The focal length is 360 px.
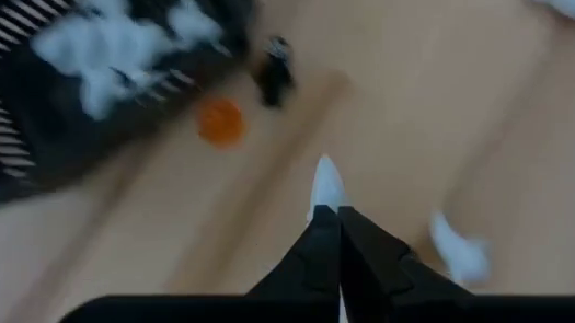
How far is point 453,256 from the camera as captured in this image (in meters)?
0.158

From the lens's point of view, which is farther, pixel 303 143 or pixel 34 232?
pixel 34 232

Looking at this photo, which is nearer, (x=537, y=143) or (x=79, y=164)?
(x=537, y=143)

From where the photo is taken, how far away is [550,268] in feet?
0.498

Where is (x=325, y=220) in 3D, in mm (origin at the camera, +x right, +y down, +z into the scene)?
(10, 16, 94)

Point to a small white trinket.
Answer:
(326, 182)

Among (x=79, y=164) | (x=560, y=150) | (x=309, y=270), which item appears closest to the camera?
(x=309, y=270)

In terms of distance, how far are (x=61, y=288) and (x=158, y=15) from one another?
154 millimetres

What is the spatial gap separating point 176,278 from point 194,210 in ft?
0.116

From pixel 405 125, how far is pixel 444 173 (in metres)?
0.030

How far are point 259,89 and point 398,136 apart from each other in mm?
76

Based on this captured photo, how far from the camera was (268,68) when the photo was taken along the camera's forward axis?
17.8 cm

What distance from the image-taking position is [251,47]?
191 mm

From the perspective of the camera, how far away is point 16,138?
0.194 metres

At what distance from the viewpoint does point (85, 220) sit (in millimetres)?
197

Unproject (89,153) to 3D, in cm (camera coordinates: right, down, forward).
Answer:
(-9.7, -0.4, 18.0)

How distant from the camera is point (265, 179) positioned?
7.15 inches

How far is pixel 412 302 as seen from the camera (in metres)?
0.054
